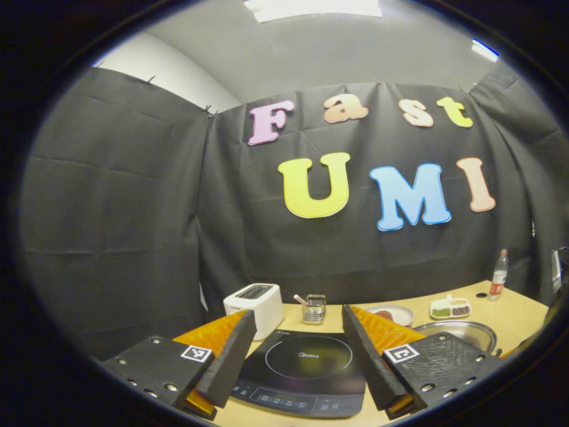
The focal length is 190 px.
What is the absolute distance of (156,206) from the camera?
0.835 metres

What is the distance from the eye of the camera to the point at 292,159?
3.104 ft

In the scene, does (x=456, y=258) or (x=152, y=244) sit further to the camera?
(x=152, y=244)

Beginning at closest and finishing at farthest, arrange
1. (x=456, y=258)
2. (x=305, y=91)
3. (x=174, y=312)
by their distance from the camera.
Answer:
(x=456, y=258) → (x=174, y=312) → (x=305, y=91)

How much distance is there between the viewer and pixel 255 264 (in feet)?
3.081

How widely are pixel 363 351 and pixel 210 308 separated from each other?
121.7cm

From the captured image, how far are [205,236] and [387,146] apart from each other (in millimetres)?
1129

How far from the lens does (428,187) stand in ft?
2.273

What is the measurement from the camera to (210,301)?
100.4 centimetres

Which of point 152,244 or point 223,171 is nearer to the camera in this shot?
point 152,244

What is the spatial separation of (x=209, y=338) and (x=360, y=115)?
1.150 m

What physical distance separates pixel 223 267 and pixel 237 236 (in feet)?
0.744

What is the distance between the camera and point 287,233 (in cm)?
89.8

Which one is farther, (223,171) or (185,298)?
(223,171)

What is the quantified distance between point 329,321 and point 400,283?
0.383 metres

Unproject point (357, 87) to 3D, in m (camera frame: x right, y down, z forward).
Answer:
(0.448, -0.940, 0.902)

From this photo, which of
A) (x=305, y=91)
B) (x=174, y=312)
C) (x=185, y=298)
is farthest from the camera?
(x=305, y=91)

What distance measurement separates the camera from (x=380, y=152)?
79.7 cm

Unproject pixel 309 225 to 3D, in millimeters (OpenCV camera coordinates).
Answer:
(116, 64, 866)

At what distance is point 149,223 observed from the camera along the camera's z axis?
0.781m

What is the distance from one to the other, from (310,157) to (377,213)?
0.458 m

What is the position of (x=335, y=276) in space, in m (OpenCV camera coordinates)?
(0.233, 0.331, 0.805)

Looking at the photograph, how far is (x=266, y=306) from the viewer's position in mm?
568
